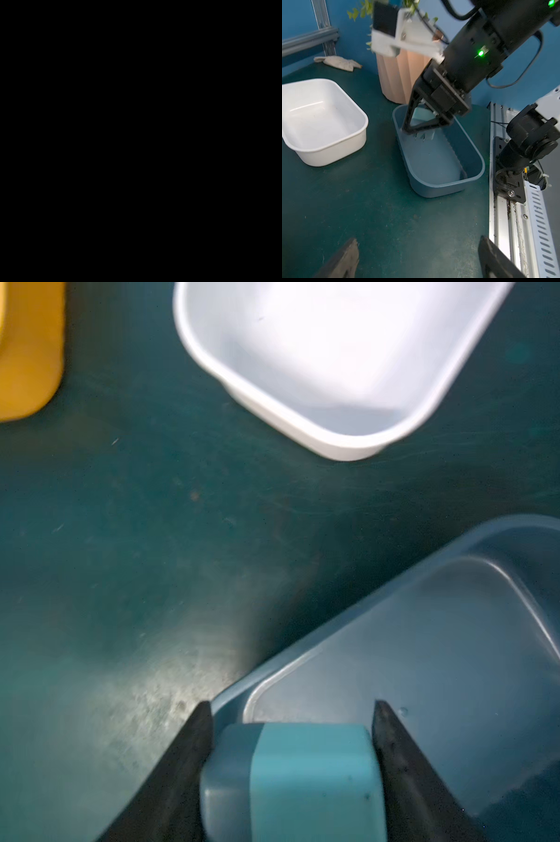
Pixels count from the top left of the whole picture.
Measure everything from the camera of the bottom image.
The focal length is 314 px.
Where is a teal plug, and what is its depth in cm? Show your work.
Location: (314, 782)
Endpoints: (199, 782), (381, 782)
Apparent size = 381 - 199 = 182 px
Real size ≈ 4.3 cm
Distance from the camera = focal length · real size / apparent size = 314 · 4.3 / 182 = 7.4 cm
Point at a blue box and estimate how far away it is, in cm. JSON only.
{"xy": [521, 520], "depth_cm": 15.9}
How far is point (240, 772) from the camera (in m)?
0.075
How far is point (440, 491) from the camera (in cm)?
23.1
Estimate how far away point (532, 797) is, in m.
0.196
